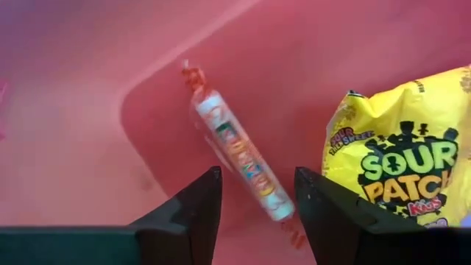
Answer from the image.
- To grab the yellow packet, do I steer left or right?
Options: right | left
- right
